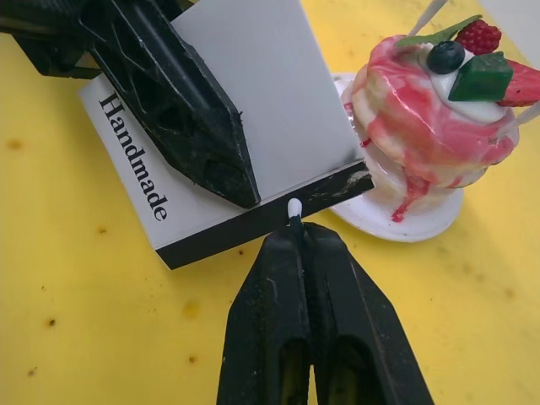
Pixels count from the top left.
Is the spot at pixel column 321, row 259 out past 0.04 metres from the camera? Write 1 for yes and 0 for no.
1

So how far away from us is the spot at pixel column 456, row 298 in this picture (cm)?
around 18.3 centimetres

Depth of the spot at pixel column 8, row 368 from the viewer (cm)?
around 11.3 centimetres

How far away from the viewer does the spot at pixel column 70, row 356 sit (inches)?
around 4.7 inches

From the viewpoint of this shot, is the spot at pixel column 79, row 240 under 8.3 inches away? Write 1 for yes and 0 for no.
1

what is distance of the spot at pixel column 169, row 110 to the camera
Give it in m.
around 0.098 metres

